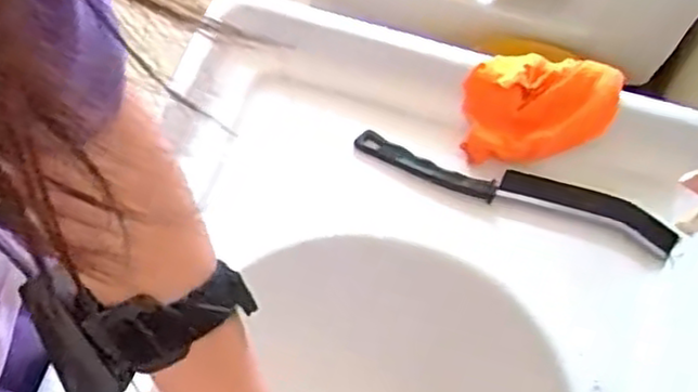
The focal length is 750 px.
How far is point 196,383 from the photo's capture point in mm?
342

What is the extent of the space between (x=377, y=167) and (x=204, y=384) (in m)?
0.255

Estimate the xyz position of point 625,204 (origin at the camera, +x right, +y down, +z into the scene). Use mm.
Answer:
(194, 6, 529)

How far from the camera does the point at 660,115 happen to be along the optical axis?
52.9cm

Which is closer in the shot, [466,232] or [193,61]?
[193,61]

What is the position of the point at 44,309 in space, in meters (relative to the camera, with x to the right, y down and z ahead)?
(-0.141, 0.052, 0.348)

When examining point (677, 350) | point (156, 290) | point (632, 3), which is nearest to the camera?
point (156, 290)

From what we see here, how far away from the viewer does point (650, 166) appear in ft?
1.758

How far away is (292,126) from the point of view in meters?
0.566

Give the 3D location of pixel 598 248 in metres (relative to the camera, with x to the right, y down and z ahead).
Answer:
(0.175, 0.037, 0.529)

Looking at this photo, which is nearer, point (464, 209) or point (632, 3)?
point (464, 209)

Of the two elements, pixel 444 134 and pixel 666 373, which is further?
pixel 444 134

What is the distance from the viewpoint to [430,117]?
0.559 m

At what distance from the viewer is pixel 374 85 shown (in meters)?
0.563

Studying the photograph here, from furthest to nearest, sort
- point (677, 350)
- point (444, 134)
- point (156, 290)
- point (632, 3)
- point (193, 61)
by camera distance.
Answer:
1. point (632, 3)
2. point (444, 134)
3. point (677, 350)
4. point (193, 61)
5. point (156, 290)

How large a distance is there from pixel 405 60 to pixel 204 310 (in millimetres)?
282

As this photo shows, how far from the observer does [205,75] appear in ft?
1.865

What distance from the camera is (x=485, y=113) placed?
542mm

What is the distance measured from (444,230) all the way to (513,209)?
1.99 inches

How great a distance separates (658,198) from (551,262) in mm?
91

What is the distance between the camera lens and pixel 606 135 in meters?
0.539

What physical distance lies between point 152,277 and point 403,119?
0.945 feet
